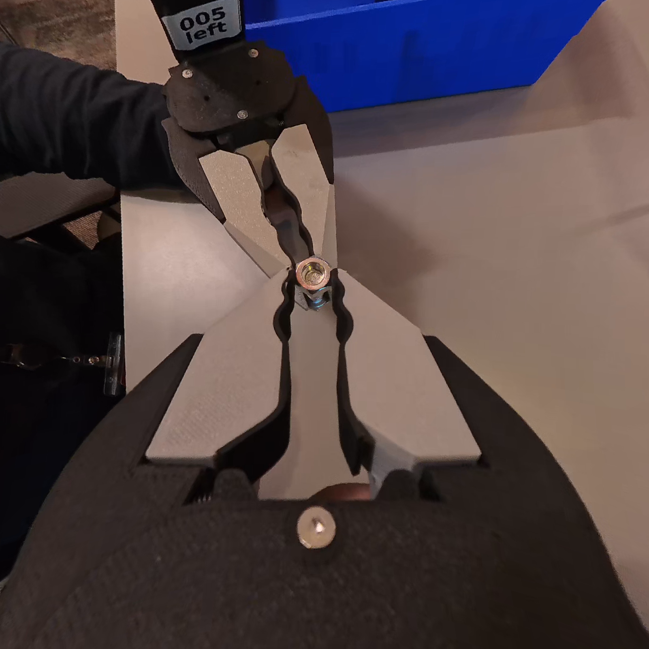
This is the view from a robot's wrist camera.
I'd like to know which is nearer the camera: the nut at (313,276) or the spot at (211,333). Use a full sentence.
From the camera's viewpoint, the closer of the nut at (313,276) and the spot at (211,333) is the spot at (211,333).
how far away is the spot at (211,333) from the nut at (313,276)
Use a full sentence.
Measured point to point, the nut at (313,276) and the spot at (211,333) are 2.7 inches apart.
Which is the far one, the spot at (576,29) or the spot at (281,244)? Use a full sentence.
Out of the spot at (576,29) and the spot at (281,244), the one further from the camera is the spot at (576,29).
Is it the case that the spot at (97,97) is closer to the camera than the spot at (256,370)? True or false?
False
